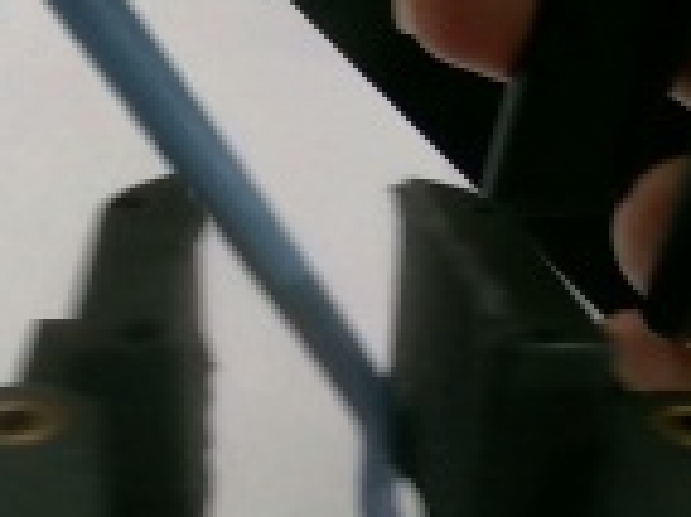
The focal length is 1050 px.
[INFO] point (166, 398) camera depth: 84mm
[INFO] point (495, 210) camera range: 114mm
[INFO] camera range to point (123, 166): 319mm
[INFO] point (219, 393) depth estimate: 285mm
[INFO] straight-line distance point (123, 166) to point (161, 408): 244mm
